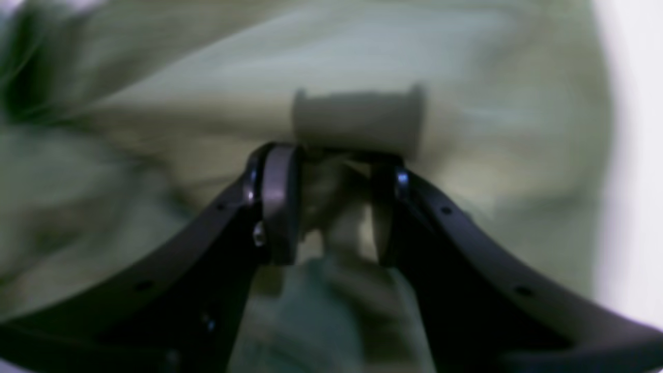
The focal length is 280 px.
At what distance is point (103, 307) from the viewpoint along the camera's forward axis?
49 mm
